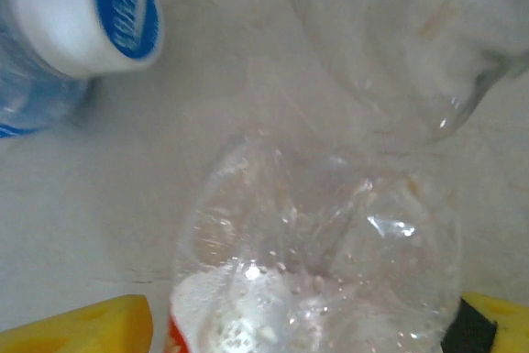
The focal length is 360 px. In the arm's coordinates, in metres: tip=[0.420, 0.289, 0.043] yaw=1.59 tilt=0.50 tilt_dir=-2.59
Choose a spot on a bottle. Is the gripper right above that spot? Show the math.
Bottle: at (80, 15)
Where the gripper would land: (316, 281)
Error right in the image ~ -0.044 m
Error up in the image ~ 0.074 m
Image right, in the arm's axes = (cos(yaw), sin(yaw)) = (cos(1.59), sin(1.59)) = (-0.019, 1.000)
Image up, in the arm's axes = (-sin(yaw), cos(yaw)) = (-1.000, -0.019)
Move = error right * image right + error up * image up = -0.044 * (-0.019, 1.000) + 0.074 * (-1.000, -0.019) = (-0.073, -0.045) m
New position = tip + move = (0.420, 0.289) + (-0.073, -0.045) = (0.347, 0.244) m
Distance to move = sqrt((-0.073)**2 + (-0.045)**2) = 0.086 m
Lined up (within 0.02 m)? 0.086 >= 0.02, so no
